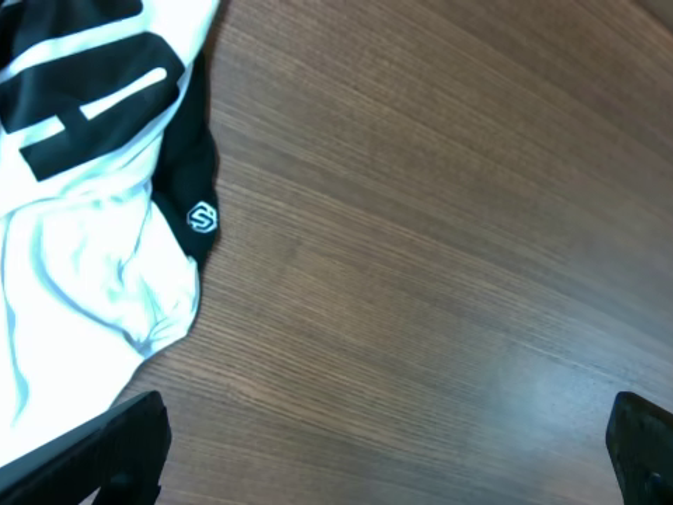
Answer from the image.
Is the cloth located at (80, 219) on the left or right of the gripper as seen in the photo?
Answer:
Left.
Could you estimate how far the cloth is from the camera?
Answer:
0.215 metres.
